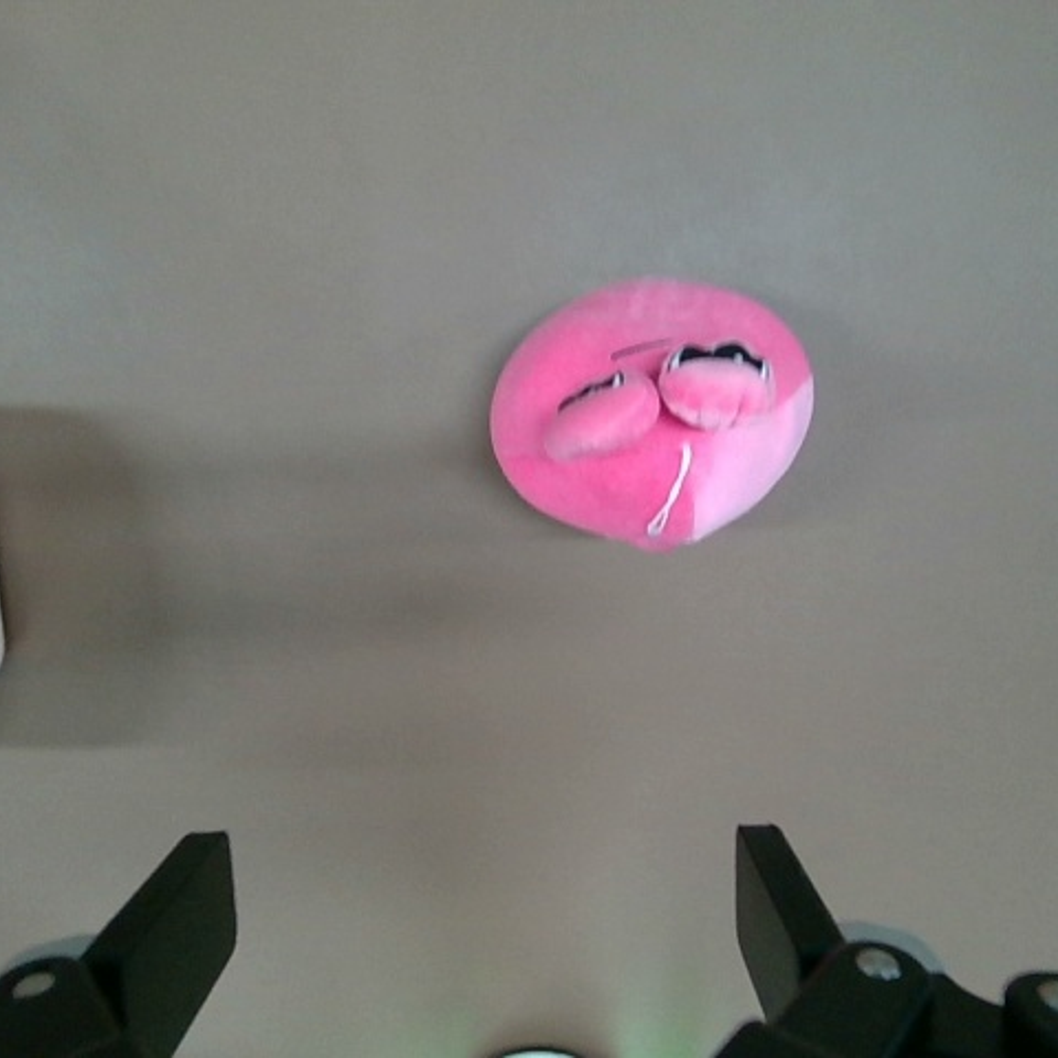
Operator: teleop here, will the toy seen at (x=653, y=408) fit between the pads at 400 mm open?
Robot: yes
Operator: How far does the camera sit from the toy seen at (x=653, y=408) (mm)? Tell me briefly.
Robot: About 411 mm.
